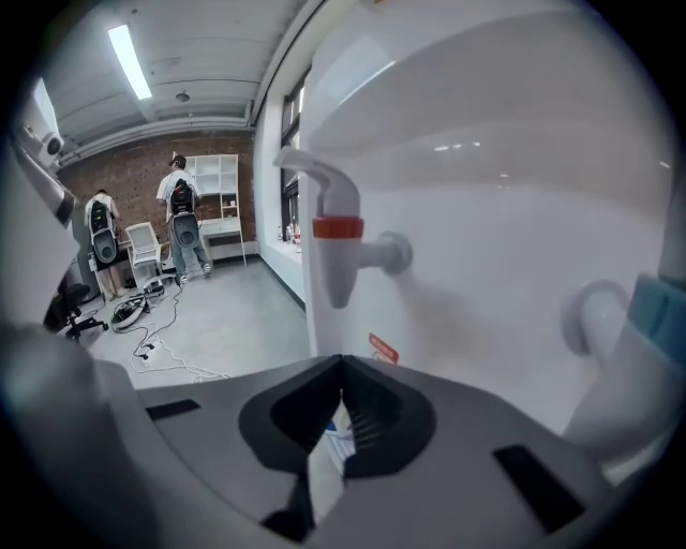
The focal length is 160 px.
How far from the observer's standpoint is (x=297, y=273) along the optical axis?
1.222 metres

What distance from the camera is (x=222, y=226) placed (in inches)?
85.59

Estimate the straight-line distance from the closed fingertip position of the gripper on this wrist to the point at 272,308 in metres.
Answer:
1.378

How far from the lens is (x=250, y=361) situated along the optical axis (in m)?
0.766

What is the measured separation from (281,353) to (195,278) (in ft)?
6.705

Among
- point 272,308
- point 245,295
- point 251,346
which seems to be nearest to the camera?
point 251,346

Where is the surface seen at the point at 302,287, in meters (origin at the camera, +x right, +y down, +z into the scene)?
(-0.314, 0.085, 1.182)

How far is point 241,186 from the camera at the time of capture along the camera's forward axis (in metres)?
2.405

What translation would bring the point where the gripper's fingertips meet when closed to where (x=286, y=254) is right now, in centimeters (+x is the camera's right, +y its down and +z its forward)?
(-53.3, -25.6, 133.8)

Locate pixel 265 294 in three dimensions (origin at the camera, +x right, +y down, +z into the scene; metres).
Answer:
(-0.813, 0.182, 1.550)

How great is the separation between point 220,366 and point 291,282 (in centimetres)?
86.6

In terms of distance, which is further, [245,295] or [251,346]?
[245,295]

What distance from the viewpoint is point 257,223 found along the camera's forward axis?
2504 millimetres

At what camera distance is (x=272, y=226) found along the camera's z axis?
211.9 centimetres

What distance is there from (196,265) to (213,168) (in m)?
1.611

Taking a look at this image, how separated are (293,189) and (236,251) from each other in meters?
1.840

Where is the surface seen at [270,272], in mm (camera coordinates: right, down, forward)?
(-1040, -51, 2148)

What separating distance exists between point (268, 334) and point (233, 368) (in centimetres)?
33.1

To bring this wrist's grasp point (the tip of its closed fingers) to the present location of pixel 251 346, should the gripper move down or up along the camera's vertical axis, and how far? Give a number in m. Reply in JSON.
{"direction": "down", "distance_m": 0.382}

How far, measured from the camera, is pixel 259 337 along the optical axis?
968mm

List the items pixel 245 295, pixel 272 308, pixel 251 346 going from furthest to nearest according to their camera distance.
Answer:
pixel 245 295 → pixel 272 308 → pixel 251 346

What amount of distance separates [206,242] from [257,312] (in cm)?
199.0

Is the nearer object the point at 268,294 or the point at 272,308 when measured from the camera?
the point at 272,308

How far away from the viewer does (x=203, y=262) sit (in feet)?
6.160

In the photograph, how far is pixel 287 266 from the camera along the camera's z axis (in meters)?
1.400
